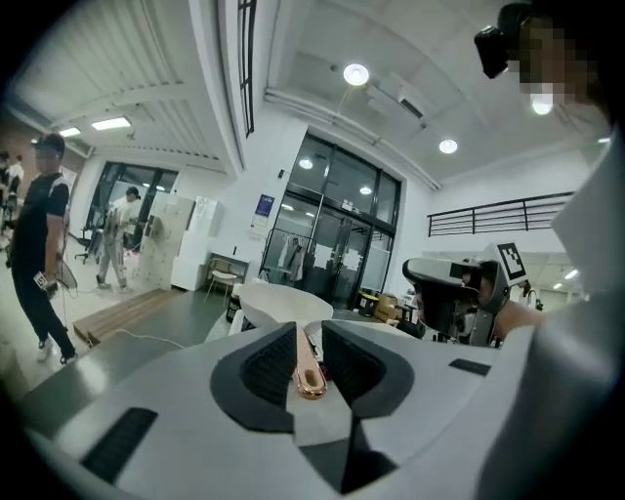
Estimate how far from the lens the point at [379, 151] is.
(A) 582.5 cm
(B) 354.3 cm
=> B
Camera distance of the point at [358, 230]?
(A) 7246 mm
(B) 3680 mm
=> B
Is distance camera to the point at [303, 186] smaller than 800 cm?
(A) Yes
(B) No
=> A
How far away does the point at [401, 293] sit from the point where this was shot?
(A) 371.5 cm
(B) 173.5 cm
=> A
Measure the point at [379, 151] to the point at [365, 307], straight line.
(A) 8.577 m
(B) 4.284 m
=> B
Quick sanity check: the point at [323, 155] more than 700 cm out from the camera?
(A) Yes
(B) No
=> B
